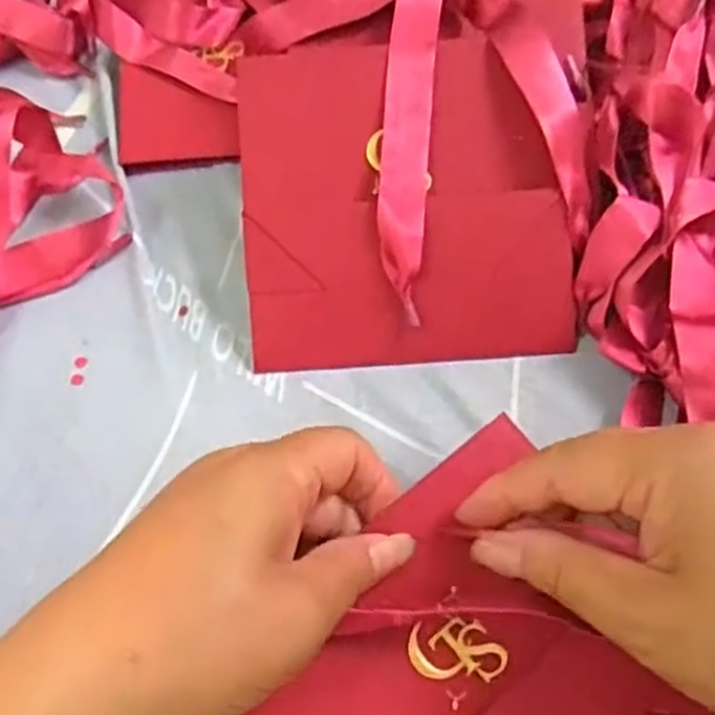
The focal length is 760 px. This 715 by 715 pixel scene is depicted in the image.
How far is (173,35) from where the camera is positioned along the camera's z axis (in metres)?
0.420

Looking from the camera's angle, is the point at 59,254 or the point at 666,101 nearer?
the point at 666,101

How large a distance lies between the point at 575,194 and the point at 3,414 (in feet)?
0.857

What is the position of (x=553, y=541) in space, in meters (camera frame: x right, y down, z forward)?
(0.059, 0.056, 0.232)

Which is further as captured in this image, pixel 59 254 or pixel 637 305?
pixel 59 254

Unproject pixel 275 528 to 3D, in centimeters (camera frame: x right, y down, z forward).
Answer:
(-2.3, 4.8, 21.5)

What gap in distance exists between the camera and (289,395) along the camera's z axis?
32.9cm

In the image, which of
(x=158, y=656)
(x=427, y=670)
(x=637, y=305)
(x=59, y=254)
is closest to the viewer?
(x=158, y=656)

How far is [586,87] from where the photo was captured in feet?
1.131

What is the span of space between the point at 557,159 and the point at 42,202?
0.827ft

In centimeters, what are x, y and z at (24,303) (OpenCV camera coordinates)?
(-15.4, -2.5, 35.5)

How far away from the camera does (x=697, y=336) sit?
0.298 m

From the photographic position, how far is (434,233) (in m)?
0.333

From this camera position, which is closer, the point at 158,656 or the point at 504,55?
the point at 158,656

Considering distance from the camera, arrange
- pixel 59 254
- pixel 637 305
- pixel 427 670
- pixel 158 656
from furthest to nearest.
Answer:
pixel 59 254 → pixel 637 305 → pixel 427 670 → pixel 158 656

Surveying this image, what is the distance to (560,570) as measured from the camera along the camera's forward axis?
0.226m

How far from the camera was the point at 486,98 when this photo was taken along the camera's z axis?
33.0 cm

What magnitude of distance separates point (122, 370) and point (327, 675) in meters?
0.161

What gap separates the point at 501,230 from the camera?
1.080 feet

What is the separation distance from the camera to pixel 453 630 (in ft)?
0.855

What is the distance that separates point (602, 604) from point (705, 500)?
0.042 meters

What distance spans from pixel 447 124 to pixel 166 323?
0.153 meters

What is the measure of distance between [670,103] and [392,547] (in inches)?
8.74
